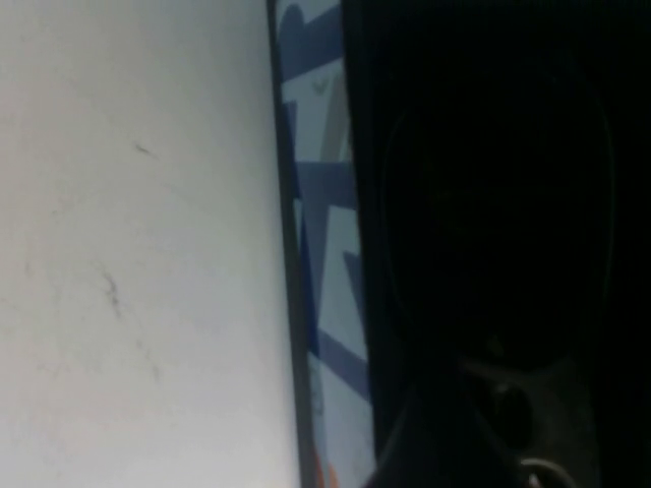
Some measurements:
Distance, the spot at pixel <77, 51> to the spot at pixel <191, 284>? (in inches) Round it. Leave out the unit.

2

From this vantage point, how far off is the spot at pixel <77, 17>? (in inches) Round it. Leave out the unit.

5

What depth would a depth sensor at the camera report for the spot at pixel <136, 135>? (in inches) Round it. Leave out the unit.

5

